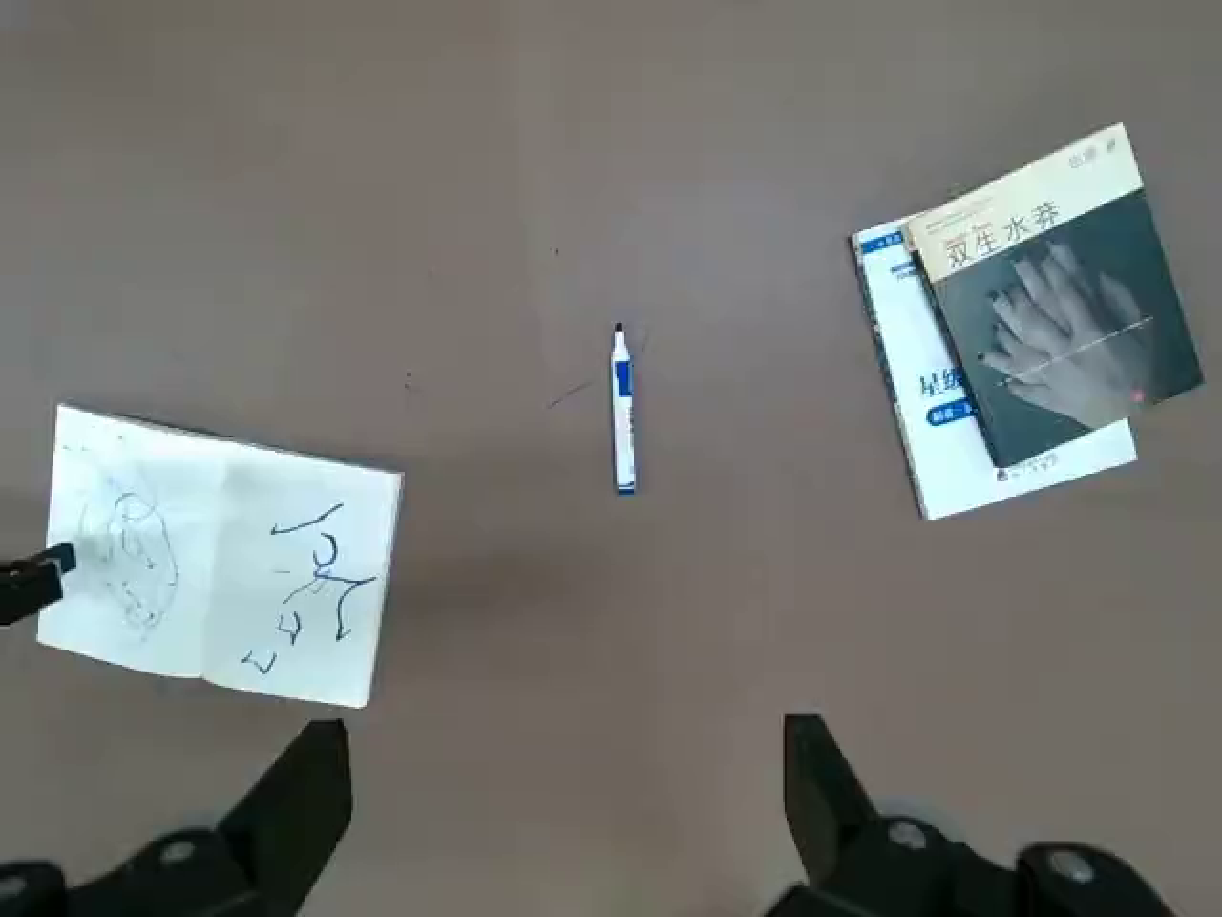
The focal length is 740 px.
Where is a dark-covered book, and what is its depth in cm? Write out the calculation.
Pixel: (1045, 262)
Endpoints: (1011, 174), (1109, 423)
Size in pixels = √((1109 − 1011)² + (423 − 174)²) = 268 px
Real size ≈ 20.7 cm
Distance from the camera = focal length × real size ÷ size in pixels = 740 × 20.7 ÷ 268 = 57.2 cm
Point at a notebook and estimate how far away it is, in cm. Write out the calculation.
Pixel: (235, 558)
Endpoints: (47, 528), (383, 590)
Size in pixels = √((383 − 47)² + (590 − 528)²) = 342 px
Real size ≈ 29.2 cm
Distance from the camera = focal length × real size ÷ size in pixels = 740 × 29.2 ÷ 342 = 63.2 cm
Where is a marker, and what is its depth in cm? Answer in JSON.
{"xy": [621, 362], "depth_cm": 58.9}
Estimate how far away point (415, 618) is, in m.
0.64
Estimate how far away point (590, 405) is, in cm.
60.4
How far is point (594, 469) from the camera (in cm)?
61.3
